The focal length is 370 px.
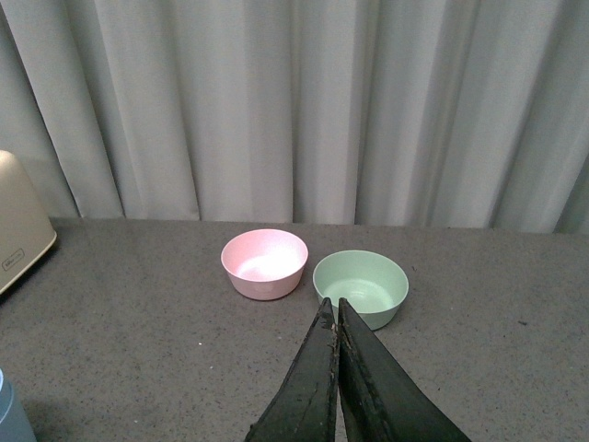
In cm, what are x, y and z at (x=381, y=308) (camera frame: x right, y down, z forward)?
(11.3, 10.8, 47.9)

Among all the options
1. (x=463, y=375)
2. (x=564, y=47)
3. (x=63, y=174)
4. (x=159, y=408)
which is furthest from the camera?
(x=63, y=174)

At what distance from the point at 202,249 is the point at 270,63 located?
30.2cm

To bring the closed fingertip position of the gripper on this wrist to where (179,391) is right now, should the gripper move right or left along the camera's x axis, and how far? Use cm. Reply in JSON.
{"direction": "left", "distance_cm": 12.9}

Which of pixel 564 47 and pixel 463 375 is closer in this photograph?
pixel 463 375

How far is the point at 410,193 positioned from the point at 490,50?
24.3cm

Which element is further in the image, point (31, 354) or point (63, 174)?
point (63, 174)

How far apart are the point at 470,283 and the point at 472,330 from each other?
0.309ft

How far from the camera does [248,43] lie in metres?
0.499

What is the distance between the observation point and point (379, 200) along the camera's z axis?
666mm

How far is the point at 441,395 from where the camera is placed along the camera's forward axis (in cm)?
37.4

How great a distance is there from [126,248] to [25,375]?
0.240 metres

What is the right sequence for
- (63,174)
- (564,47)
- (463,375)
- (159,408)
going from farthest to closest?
(63,174)
(564,47)
(463,375)
(159,408)

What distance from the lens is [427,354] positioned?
417 millimetres

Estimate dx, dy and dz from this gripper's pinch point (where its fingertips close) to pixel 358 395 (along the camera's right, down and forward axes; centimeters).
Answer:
(0.5, 1.2, -2.7)

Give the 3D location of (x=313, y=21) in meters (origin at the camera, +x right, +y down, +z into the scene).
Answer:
(0.026, -0.284, 0.508)

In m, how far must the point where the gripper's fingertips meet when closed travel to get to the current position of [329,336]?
0.018

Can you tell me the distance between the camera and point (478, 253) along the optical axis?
58.5 centimetres

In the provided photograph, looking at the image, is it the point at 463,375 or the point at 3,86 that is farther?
the point at 3,86

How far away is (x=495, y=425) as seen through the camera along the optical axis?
1.138 ft

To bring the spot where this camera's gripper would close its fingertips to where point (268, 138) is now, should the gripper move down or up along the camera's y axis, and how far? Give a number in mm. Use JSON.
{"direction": "up", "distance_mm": 160}

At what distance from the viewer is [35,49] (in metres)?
0.502

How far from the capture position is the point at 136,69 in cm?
52.3

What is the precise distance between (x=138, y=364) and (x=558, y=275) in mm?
585

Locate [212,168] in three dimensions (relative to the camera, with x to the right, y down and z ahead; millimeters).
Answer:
(-142, -98, 628)

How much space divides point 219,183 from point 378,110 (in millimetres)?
294

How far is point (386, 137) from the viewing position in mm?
608
